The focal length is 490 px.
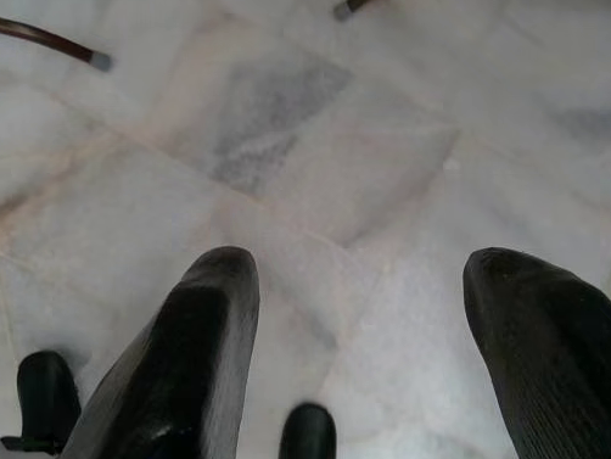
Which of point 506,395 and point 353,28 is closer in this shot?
point 506,395

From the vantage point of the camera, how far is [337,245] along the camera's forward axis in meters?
0.705

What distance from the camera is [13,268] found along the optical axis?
2.280 feet

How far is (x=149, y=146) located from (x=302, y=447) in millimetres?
481

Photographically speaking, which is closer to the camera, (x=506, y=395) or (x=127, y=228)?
(x=506, y=395)

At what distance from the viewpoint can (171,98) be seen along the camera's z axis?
764 mm

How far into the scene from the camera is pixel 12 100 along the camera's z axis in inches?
30.05

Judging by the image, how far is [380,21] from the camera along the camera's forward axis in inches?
31.73

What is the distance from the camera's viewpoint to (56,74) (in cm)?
77.9

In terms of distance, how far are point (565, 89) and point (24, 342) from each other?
91.2 cm

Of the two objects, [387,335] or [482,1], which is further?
[482,1]

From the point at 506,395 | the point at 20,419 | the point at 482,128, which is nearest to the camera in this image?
the point at 506,395

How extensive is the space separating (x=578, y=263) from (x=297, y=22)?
22.22 inches

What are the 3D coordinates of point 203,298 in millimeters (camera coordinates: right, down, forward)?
(-14, 10, 68)

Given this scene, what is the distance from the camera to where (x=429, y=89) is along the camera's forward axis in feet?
2.529

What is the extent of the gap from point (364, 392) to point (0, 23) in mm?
730

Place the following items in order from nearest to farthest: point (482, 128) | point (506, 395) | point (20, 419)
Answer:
1. point (506, 395)
2. point (20, 419)
3. point (482, 128)

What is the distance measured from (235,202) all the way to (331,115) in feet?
0.657

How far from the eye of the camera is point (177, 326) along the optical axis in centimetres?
6.4

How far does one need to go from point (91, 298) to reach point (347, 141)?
0.437 meters

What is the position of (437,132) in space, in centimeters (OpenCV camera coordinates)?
(19.9, -14.7, 74.9)

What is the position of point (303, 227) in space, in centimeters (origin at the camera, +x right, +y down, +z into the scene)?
(-0.3, -0.3, 71.3)

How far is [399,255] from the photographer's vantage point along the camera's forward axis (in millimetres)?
700
